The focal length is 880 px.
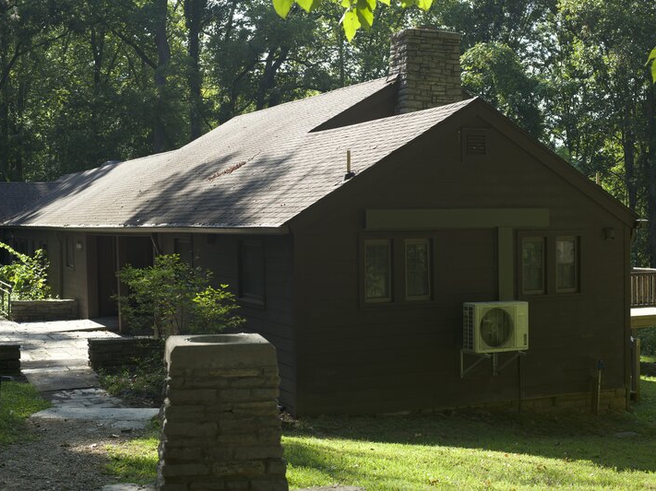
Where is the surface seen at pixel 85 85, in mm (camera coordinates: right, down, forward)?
(-14482, -9581, 52006)

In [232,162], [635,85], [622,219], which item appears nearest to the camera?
[622,219]

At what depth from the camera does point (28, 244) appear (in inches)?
1226

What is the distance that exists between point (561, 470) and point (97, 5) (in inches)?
1644

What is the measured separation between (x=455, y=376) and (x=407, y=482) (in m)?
5.61

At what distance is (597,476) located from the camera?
970 cm

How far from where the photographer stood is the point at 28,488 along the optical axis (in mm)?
7406

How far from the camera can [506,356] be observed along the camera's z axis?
14177mm

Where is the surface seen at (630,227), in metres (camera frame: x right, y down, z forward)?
(5.34, -0.31, 15.54)

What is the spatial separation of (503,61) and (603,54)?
4.07 meters

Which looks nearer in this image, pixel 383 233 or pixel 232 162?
pixel 383 233

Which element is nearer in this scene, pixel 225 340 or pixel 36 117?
pixel 225 340

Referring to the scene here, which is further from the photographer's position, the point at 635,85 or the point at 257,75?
the point at 257,75

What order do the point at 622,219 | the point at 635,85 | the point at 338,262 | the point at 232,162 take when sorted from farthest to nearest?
the point at 635,85
the point at 232,162
the point at 622,219
the point at 338,262

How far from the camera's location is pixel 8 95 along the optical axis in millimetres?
49411

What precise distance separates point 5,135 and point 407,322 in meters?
41.2

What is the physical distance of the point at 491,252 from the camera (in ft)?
46.3

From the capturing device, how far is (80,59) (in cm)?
5542

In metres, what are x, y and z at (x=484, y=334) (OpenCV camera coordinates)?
(2.40, 1.37, 13.44)

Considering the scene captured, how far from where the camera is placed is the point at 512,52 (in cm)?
3796

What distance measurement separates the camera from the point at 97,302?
23.5 m

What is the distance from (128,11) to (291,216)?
38407 mm

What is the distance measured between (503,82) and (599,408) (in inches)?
963
